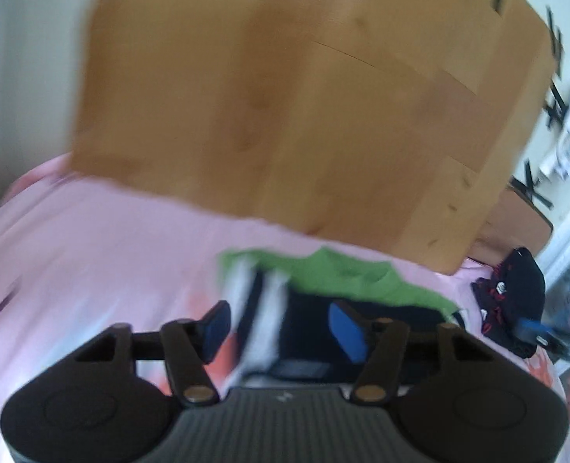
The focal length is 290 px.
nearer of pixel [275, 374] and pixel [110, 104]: pixel [275, 374]
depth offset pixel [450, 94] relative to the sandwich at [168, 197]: sandwich not visible
